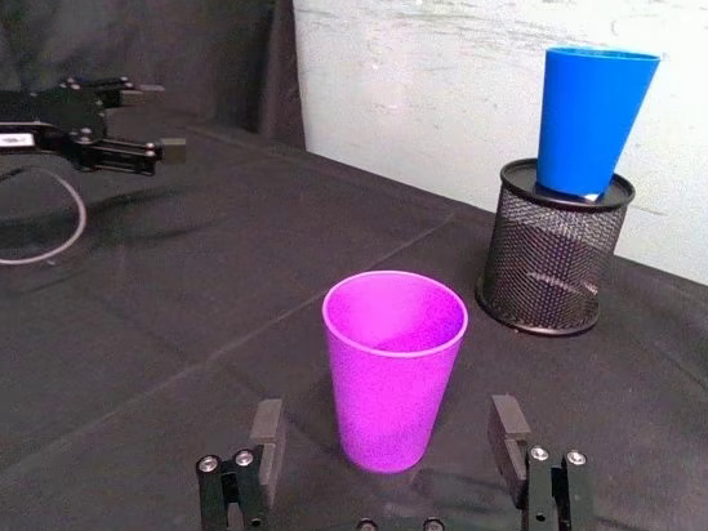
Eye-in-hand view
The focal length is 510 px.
1. How far is pixel <245, 275> from where the picture was taken? A rough figure will do. Say it as you would aloud.
Forty centimetres
2. Between pixel <321, 110> and pixel <293, 468>, which is further from where the shot was taken?
Pixel <321, 110>
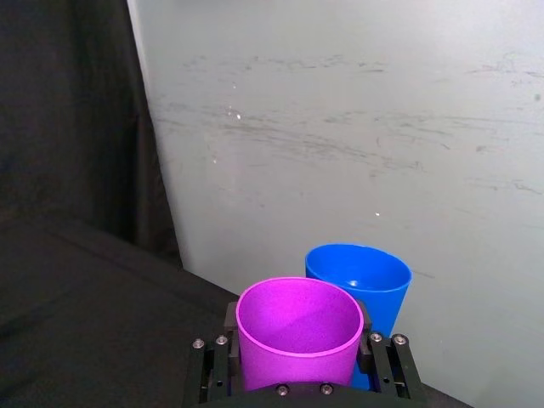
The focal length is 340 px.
3. How far is pixel <272, 318> from where the picture was taken? A rough figure will do. Say it as you would aloud.
Sixteen centimetres
4. Between pixel <227, 344> and pixel <178, 116>, which is further from where the shot was taken?
Pixel <178, 116>
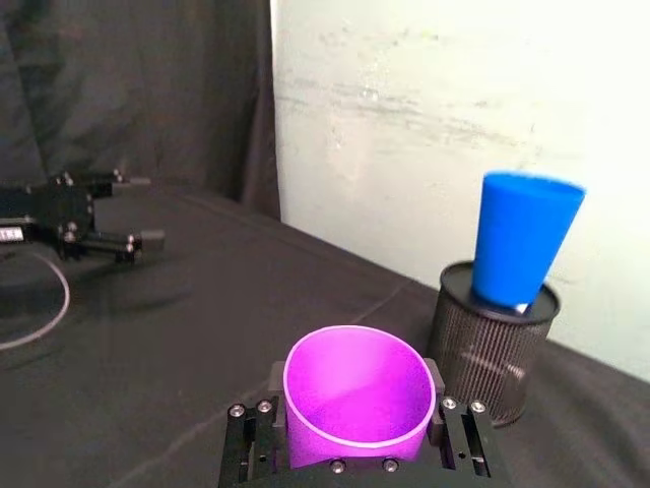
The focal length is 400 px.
5. How far is pixel <590, 324> from where the picture was taken? A rough figure will do. Say it as you would aloud.
Sixty-two centimetres
6. Between pixel <218, 234> and pixel <104, 59>, which is further from where the shot was taken?
Pixel <104, 59>
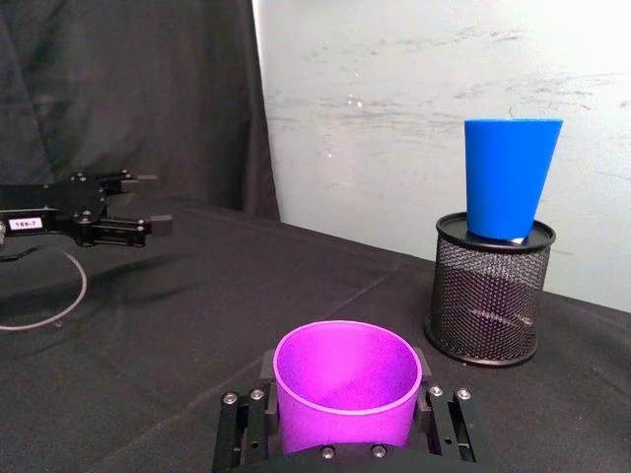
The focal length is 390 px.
7. How far is pixel <455, 344> from where the picture was taken? A rough figure will do. Say it as you would aloud.
Thirty centimetres
8. Between pixel <138, 147> and pixel <329, 289>, which is further from where the shot was taken?
Pixel <138, 147>
